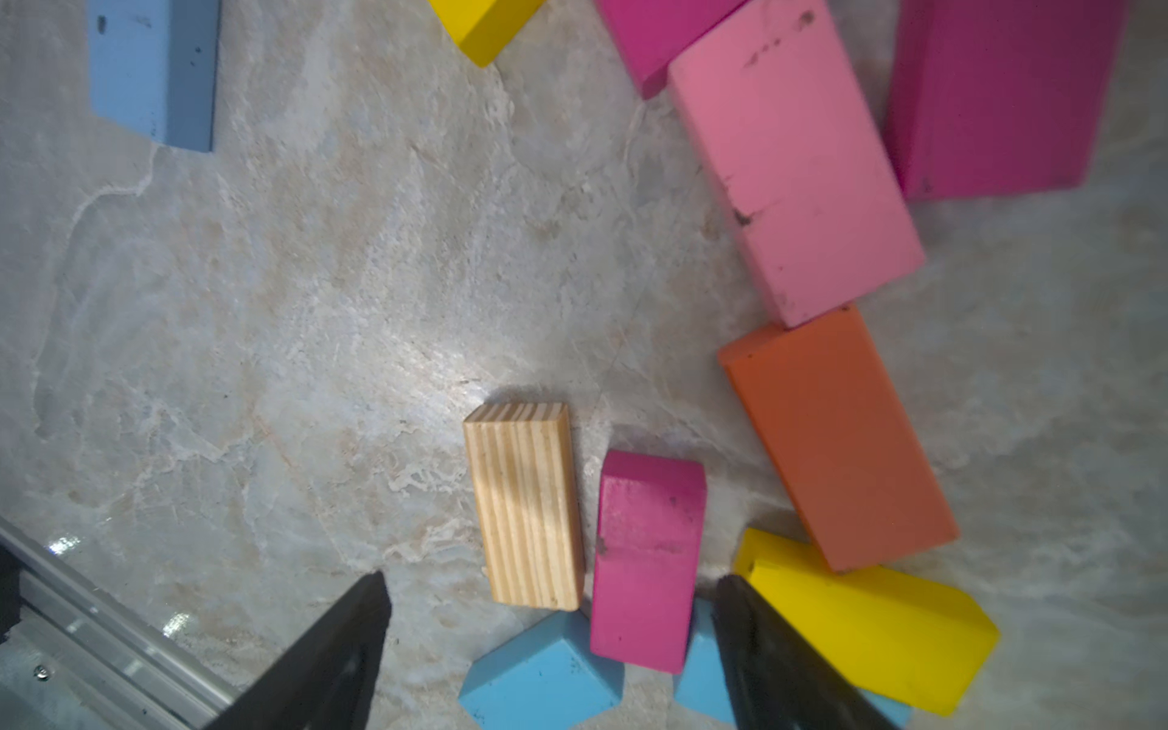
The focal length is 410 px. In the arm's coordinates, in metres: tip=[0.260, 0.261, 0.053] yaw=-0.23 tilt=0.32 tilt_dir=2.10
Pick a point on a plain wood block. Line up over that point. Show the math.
Plain wood block: pixel (524, 506)
Spot straight below the gripper: (588, 504)
Gap right in the picture ≈ -0.018 m
Gap up in the picture ≈ 0.003 m
Picture right, in the arm's axes = (cos(yaw), sin(yaw)) = (cos(-0.23), sin(-0.23)) = (0.974, -0.228)
Picture up, in the arm's axes = (-sin(yaw), cos(yaw)) = (0.228, 0.974)
Move = gap right × picture right + gap up × picture up = -0.018 × (0.974, -0.228) + 0.003 × (0.228, 0.974) = (-0.017, 0.007) m
New position = tip + move = (0.260, 0.261) + (-0.017, 0.007) = (0.243, 0.268) m
Distance to move = √((-0.017)² + 0.007²) = 0.018 m
Lined up already (within 0.02 m)? 0.018 < 0.02, so yes
